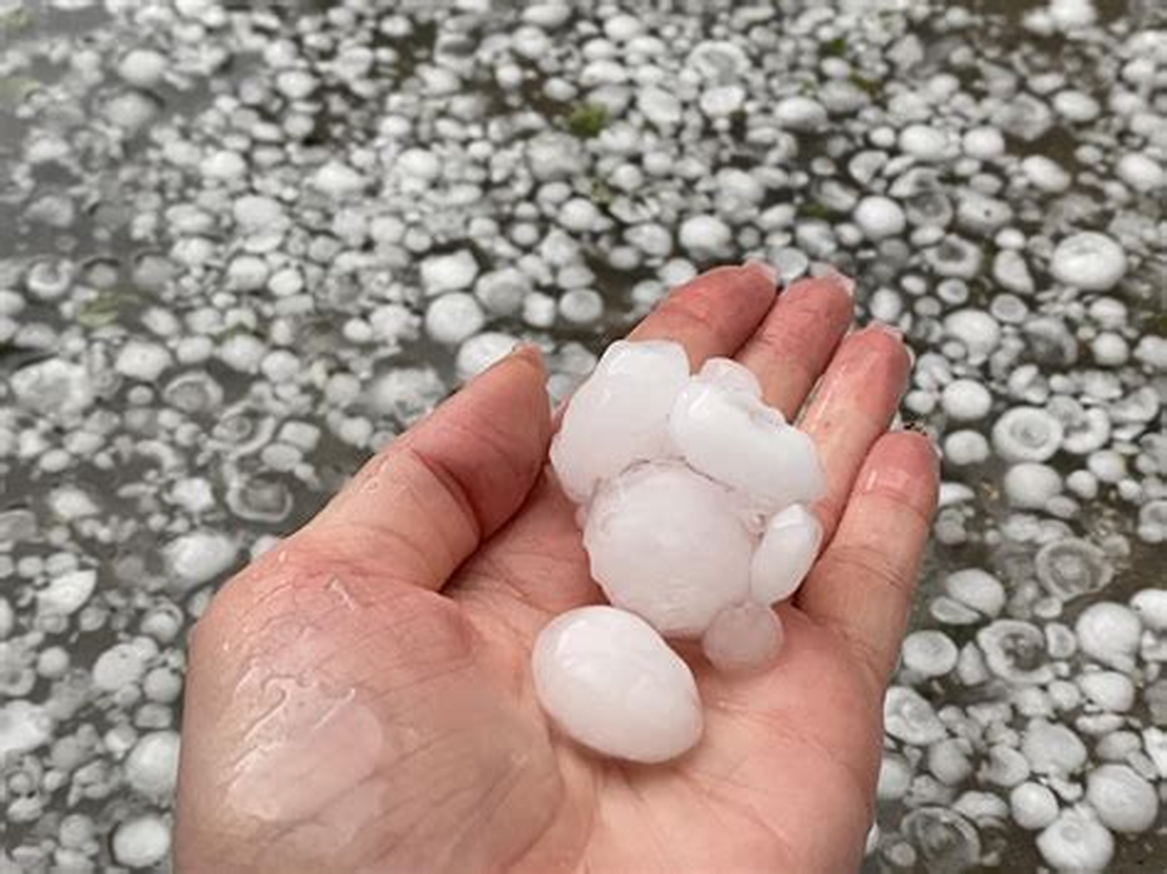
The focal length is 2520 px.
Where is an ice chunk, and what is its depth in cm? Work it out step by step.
Pixel: (668, 547)
Opposite edges: (614, 481), (722, 609)
Apparent size = √((722 − 614)² + (609 − 481)²) = 167 px
Real size ≈ 2.6 cm
Distance = focal length × real size ÷ apparent size = 2520 × 2.6 ÷ 167 = 39.2 cm
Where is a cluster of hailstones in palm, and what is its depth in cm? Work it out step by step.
Pixel: (670, 542)
Opposite edges: (631, 759), (710, 360)
Apparent size = √((710 − 631)² + (759 − 360)²) = 407 px
Real size ≈ 6.3 cm
Distance = focal length × real size ÷ apparent size = 2520 × 6.3 ÷ 407 = 39.0 cm
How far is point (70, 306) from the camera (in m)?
0.503
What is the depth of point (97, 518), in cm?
46.8
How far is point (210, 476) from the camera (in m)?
0.475
